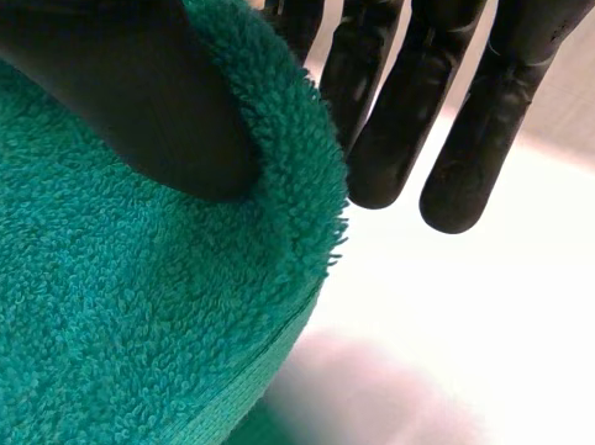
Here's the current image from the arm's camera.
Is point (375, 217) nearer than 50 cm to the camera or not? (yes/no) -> Yes
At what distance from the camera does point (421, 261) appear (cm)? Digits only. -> 28.2
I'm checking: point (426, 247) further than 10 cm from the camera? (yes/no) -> Yes
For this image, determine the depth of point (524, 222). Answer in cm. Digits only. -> 33.8
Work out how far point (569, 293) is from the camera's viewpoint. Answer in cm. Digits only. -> 27.1
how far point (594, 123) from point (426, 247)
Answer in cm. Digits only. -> 40.7
